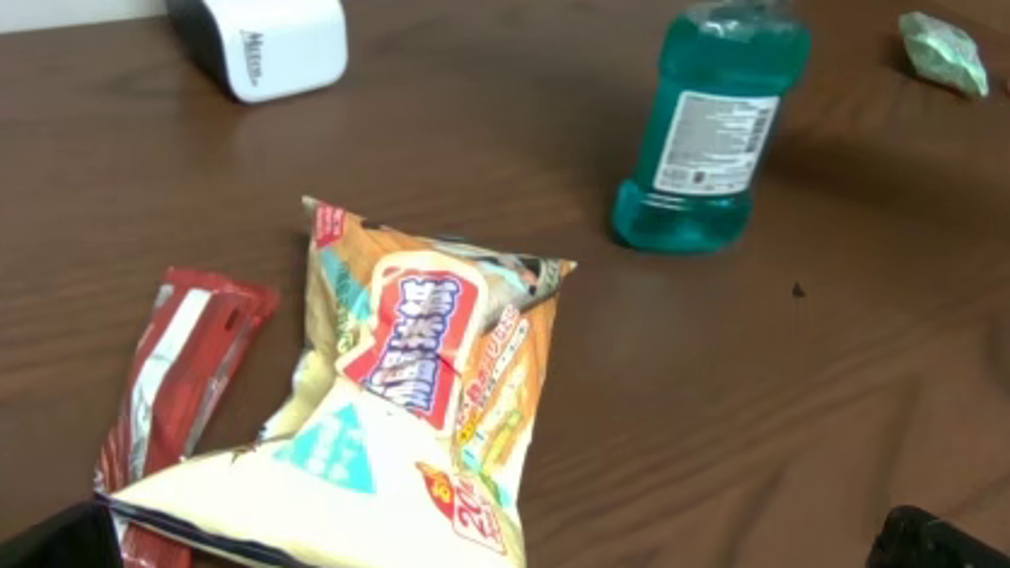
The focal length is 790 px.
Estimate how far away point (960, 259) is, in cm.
49.6
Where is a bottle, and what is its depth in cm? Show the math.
Position in the image: (738, 44)
Edge pixels: (661, 82), (774, 119)
Span in pixels = sqrt((774 - 661)**2 + (119 - 82)**2) = 119 px
Physical span ~ 5.9 cm
Distance from the camera = focal length * physical span / span in pixels = 790 * 5.9 / 119 = 39.2 cm
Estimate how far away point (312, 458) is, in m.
0.248
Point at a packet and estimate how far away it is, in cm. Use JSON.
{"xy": [363, 503], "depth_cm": 24.1}
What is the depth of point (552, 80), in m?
0.611
